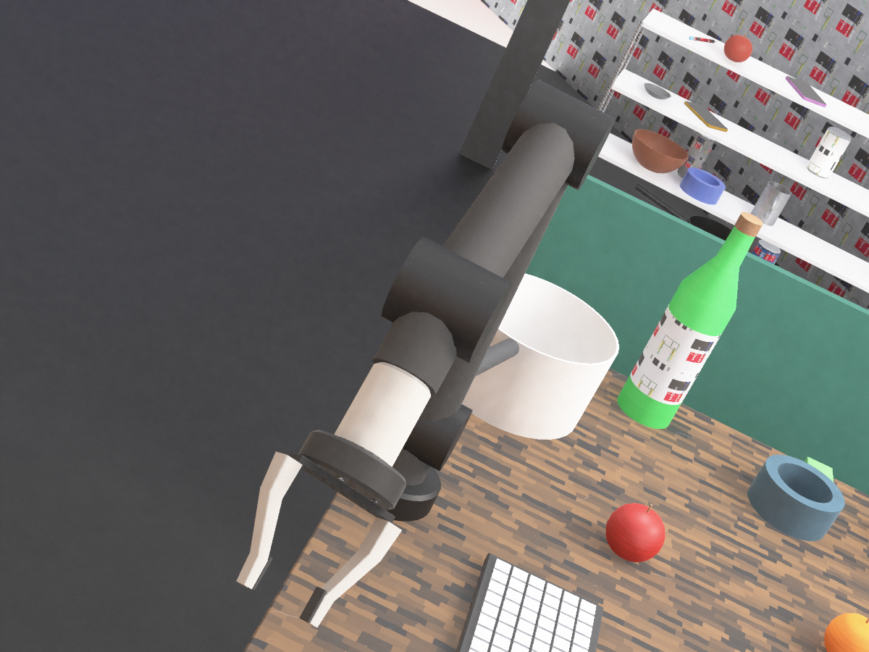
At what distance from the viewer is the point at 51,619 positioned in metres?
2.37

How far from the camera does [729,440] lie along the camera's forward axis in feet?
6.25

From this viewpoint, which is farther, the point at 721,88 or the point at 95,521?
the point at 721,88

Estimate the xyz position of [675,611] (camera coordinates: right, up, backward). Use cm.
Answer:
(25.7, -30.4, -151.8)

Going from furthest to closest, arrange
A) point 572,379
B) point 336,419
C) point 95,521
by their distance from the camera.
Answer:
point 336,419
point 95,521
point 572,379

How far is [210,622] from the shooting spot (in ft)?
8.22

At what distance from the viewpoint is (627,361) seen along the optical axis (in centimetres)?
232.5

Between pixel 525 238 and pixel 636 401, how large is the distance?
2.369ft

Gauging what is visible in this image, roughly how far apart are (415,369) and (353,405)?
0.05 metres

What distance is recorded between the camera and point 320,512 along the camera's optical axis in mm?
2899

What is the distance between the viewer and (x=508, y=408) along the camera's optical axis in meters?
1.68

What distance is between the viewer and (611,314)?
2300mm

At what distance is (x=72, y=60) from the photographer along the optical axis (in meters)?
4.30

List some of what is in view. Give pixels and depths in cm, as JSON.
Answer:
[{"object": "pot", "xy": [536, 377], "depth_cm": 165.6}]

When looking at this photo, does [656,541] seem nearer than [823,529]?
Yes

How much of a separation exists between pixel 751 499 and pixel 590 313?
0.31 metres

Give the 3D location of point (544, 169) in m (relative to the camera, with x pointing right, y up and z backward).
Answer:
(0.093, 0.132, -1.198)

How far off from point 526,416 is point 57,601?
1.10 meters
